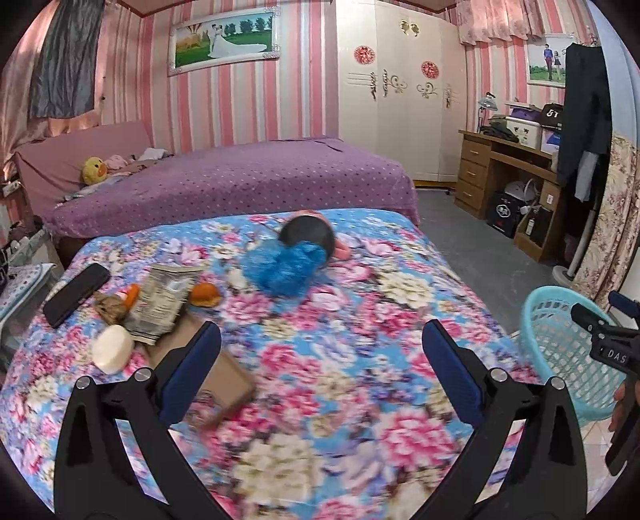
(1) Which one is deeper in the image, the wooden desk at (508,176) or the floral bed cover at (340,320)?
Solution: wooden desk
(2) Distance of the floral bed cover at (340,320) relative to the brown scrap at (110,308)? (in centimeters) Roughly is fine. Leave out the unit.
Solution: 28
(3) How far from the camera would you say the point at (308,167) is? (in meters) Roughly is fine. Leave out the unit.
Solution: 1.01
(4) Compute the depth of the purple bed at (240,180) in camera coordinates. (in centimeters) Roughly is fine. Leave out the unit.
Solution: 95
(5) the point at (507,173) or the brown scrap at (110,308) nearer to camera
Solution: brown scrap at (110,308)
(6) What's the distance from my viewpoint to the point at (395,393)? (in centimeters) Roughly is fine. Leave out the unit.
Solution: 18
